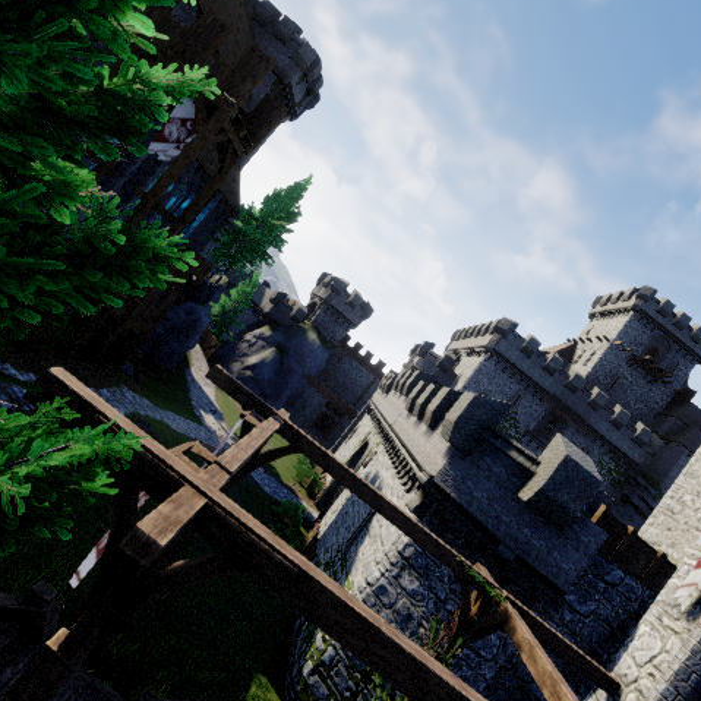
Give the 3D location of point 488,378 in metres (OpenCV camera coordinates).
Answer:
(14.41, 2.87, 48.16)

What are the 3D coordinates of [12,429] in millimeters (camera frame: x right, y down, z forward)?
(-2389, 558, 3446)

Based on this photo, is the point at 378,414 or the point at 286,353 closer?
the point at 378,414

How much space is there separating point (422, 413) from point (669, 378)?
1850 inches

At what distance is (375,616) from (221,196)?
1431 inches

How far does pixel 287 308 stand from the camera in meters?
59.1

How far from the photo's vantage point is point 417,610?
47.3ft

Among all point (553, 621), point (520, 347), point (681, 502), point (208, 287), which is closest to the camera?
point (553, 621)

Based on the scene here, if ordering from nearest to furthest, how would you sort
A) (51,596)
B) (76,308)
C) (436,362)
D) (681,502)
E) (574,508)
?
(76,308)
(51,596)
(574,508)
(681,502)
(436,362)

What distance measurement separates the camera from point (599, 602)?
14366 millimetres

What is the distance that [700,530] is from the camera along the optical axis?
15.0 m

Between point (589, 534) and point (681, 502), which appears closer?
point (589, 534)

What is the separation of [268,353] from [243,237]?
1809cm

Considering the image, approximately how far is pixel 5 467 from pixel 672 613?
1303cm

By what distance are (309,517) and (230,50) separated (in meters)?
32.0

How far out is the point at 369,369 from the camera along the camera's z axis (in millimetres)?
62852

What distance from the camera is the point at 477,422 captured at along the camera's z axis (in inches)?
600

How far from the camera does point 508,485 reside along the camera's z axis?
1412cm

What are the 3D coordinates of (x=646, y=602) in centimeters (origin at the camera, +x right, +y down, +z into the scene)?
(926, 785, 1439)

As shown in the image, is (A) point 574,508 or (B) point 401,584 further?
(B) point 401,584

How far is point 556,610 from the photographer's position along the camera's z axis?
14.3 m

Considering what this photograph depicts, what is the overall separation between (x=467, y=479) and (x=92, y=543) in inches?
456

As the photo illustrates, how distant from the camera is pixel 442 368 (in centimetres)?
5220
